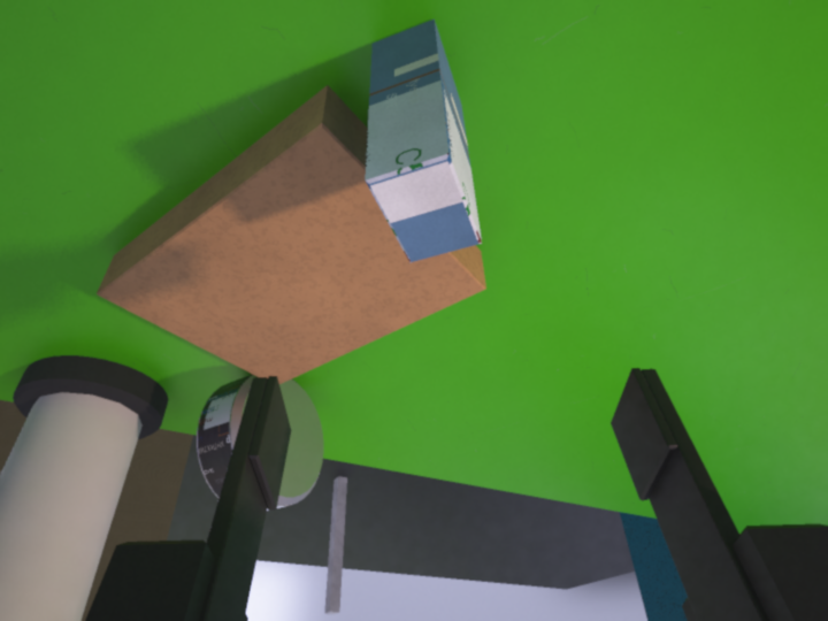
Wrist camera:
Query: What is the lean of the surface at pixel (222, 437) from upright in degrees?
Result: 21°
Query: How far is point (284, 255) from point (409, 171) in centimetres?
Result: 10.9 cm
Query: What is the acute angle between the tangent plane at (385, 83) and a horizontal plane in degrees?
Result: 90°
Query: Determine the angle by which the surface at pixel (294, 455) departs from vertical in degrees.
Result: 0°
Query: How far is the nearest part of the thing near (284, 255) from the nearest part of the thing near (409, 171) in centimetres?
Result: 1.3 cm
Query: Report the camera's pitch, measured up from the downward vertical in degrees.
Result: 52°
